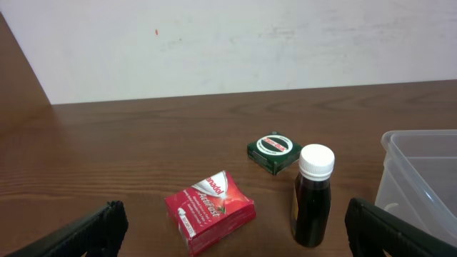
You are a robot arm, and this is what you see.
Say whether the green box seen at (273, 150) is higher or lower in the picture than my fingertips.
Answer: Higher.
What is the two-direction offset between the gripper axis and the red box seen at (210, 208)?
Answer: Left: 0.022 m, down: 0.124 m.
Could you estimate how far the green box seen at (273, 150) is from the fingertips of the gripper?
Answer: 0.270 m.
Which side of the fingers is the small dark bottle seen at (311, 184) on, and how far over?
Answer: Right: 0.075 m.
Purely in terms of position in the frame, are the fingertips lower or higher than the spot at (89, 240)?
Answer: Higher.
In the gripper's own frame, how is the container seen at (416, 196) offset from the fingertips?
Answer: Right: 0.172 m, down: 0.076 m, forward: 0.092 m.
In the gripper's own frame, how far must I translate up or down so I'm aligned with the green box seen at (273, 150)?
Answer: Down: 0.115 m.
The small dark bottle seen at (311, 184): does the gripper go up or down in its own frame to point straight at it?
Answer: Down.
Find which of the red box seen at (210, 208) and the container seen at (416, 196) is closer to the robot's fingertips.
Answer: The red box.
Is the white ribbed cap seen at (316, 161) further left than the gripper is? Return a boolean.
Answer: False
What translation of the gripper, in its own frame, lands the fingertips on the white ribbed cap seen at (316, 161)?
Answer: Right: 0.076 m, down: 0.042 m, forward: 0.098 m.
